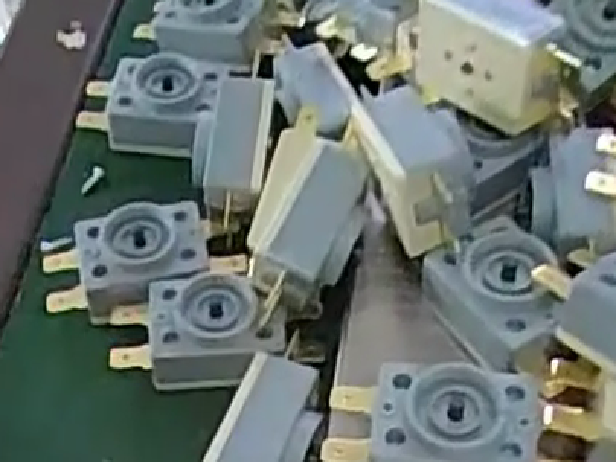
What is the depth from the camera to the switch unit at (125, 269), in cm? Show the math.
Edge pixels: (48, 306), (206, 222)
Actual size across the view ≈ 5.2 cm
Size in the image = √((206 - 48)² + (306 - 222)²) = 179 px
Focal length ≈ 1050 px
Depth = focal length · actual size / size in the image = 1050 · 5.2 / 179 = 30.5 cm
